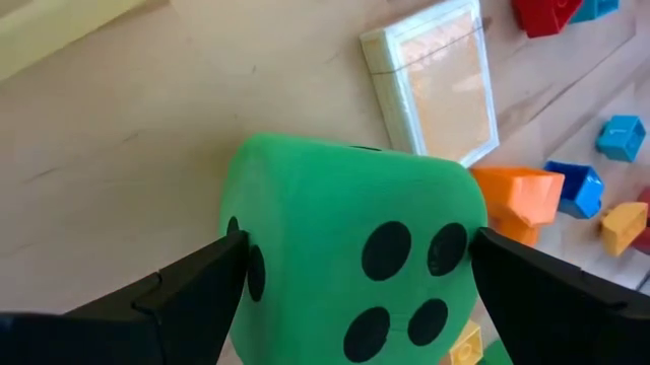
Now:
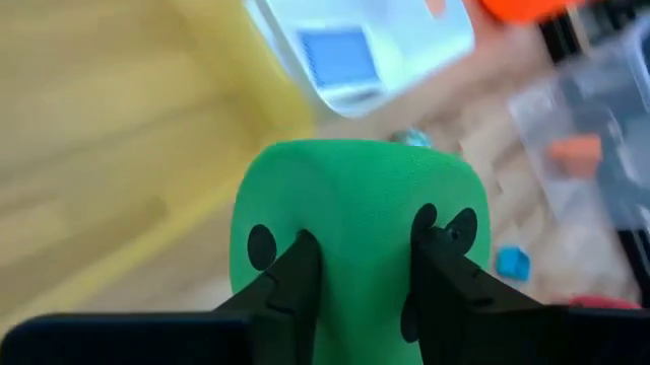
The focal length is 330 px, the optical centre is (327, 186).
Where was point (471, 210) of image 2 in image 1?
on the gripper
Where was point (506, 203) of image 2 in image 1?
[634, 53]
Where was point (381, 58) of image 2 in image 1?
out of view
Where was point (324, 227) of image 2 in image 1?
moved
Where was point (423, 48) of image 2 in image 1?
out of view
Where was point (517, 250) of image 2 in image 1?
[637, 119]
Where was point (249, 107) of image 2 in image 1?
out of view
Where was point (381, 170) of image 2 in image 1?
moved
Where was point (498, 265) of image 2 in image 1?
[600, 137]
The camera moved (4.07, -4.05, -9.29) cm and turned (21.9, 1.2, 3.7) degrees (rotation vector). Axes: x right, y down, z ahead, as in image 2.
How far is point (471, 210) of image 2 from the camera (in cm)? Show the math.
In image 1: it moves with the camera, so can't triangulate
Depth by eye ≈ 11.8 cm
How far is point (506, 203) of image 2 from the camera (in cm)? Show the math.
In image 1: (634, 53)
Lens distortion: small
With the camera's turn undone = (634, 53) rotated by (-21.9, -1.2, -3.7) degrees = (593, 170)
Shift in x = 593 − 506 = 87 px
Pixels from centre = 593 − 327 = 266 px
Depth = (focal length × move right − pixels from centre × move ahead) / shift = (330 × 4.07 − 266 × (-9.29)) / 87 = (1343.1 − (-2471.14)) / 87 = 3814.24 / 87 = 43.8 cm
